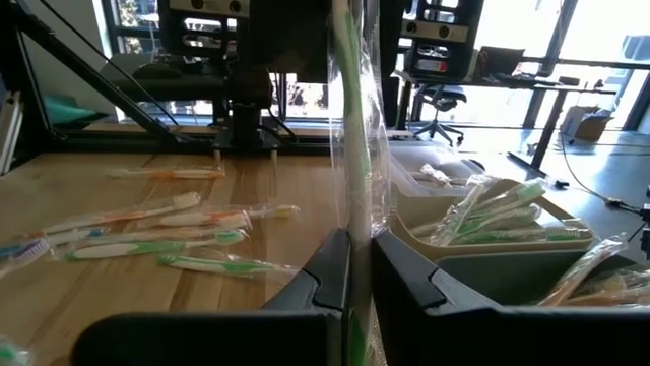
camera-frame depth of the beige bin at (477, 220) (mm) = 376
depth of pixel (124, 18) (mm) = 3175
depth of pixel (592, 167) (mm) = 3093
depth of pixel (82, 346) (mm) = 34
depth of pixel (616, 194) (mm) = 2579
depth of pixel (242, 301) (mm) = 316
